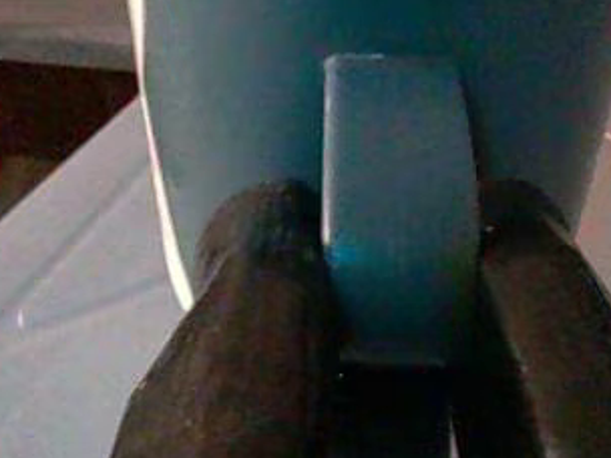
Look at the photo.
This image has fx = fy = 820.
1. What is the distance between the camera and the blue ceramic mug at 386,41? Round it. Reply in plain English.
9 centimetres.
2. Give the 3D distance separating the blue ceramic mug at 386,41 and the spot at 123,217. Round it. Reply in plain English.
Approximately 16 centimetres.
3. i need the depth for the spot at 364,101
Round it. Reply in plain English.
8 centimetres or so.
4. Along the viewing direction, how far away is the spot at 284,207? Round it. Reply in plain English.
Estimated at 8 centimetres.
